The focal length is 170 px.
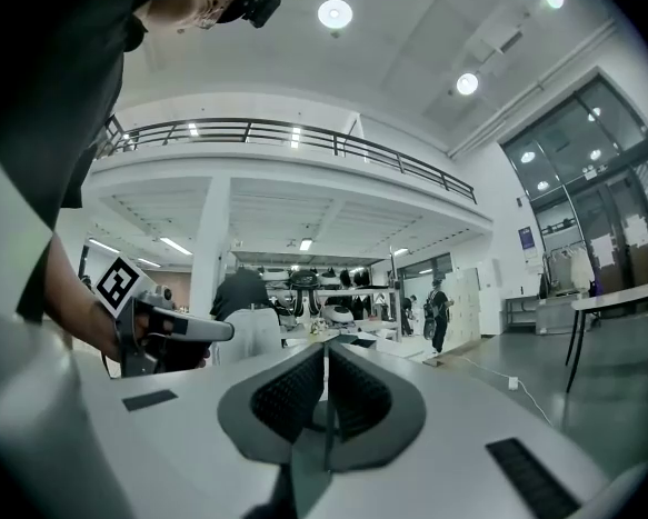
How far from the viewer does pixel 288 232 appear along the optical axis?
371.7cm

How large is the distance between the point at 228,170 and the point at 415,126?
4150 mm

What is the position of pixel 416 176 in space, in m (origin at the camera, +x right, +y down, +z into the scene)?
(1.757, -1.610, 2.806)

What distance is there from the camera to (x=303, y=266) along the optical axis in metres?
2.402

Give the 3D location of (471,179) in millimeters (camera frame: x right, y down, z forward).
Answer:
(3836, -2122, 3302)

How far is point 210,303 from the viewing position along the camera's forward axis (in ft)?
4.192

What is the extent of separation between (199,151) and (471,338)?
229.54 inches

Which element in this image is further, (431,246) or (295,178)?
(431,246)

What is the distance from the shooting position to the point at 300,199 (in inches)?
100.44

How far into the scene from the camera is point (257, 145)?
66.39 inches

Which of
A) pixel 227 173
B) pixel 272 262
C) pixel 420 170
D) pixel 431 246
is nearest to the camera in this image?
pixel 227 173

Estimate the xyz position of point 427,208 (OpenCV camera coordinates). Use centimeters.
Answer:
(157.7, -79.2, 228.4)

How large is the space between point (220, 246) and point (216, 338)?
1.567 m

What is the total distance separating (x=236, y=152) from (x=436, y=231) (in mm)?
4348

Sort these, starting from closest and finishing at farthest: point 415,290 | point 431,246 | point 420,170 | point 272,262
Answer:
point 272,262, point 420,170, point 431,246, point 415,290

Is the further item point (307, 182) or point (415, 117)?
point (415, 117)

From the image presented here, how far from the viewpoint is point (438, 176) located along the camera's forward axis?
2997 mm

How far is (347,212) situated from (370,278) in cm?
124.9

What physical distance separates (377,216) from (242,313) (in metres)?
2.899

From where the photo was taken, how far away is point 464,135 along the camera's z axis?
9.621ft

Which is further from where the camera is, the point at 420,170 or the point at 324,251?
the point at 420,170

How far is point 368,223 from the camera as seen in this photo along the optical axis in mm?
3412

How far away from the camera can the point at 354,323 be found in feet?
5.829
